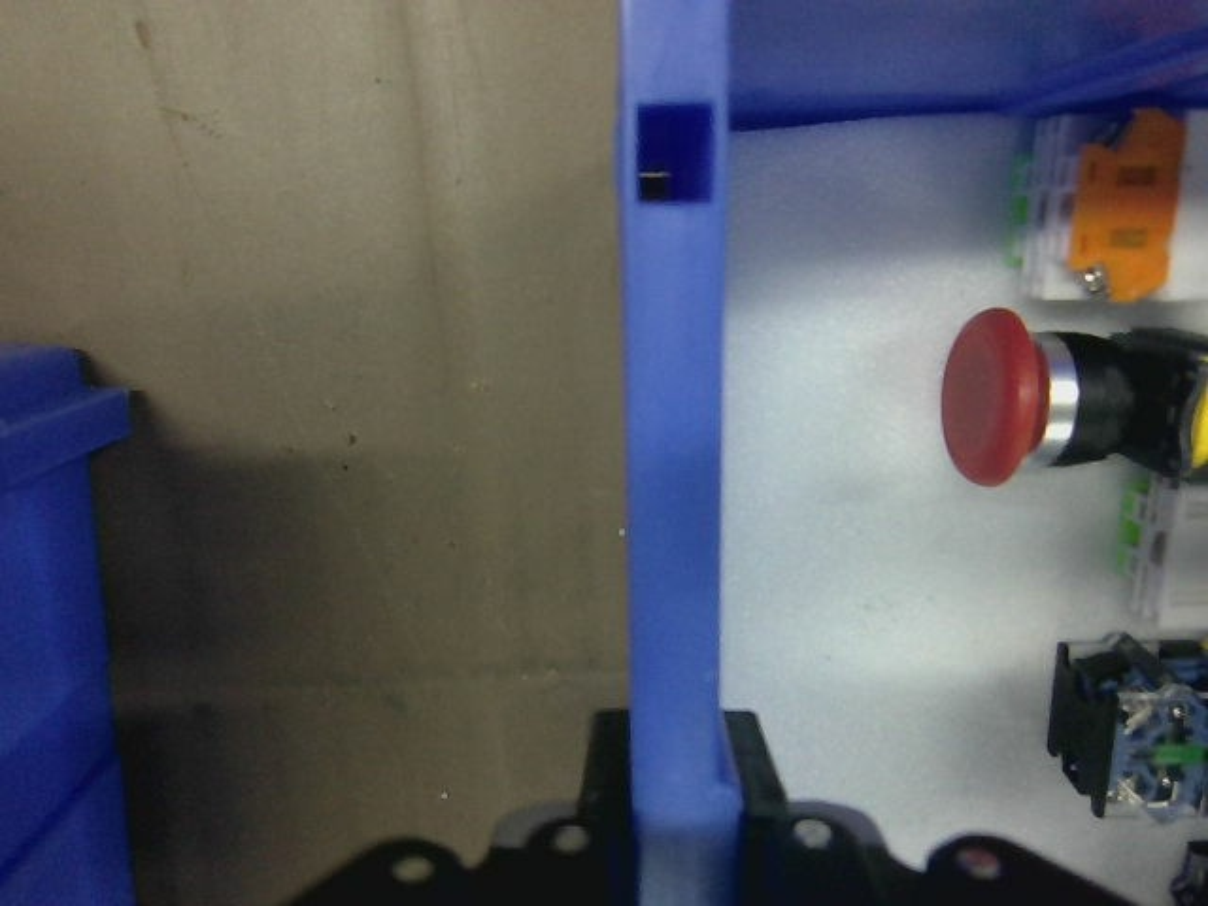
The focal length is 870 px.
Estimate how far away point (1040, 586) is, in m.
0.223
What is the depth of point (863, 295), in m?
0.204
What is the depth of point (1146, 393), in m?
0.177
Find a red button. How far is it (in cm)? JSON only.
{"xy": [995, 376], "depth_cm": 17.9}
